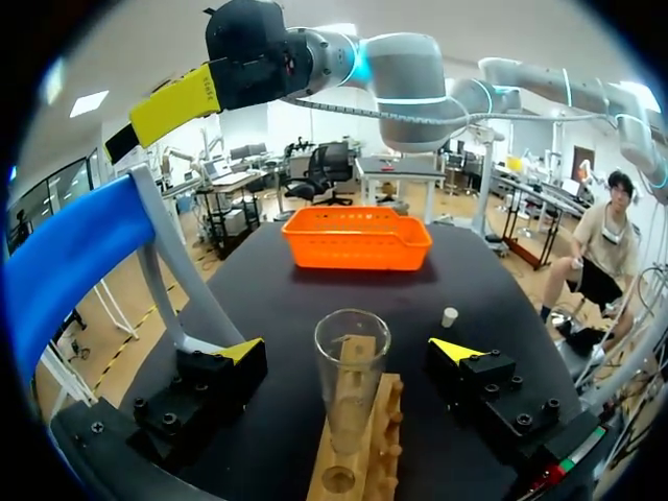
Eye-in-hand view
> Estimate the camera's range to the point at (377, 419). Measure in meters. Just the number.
0.190
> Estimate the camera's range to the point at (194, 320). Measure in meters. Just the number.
0.325
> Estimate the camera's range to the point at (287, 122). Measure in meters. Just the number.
4.416
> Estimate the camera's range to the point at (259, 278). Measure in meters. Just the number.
0.436
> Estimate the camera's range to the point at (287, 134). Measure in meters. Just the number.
4.571
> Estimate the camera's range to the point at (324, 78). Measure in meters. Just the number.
0.182
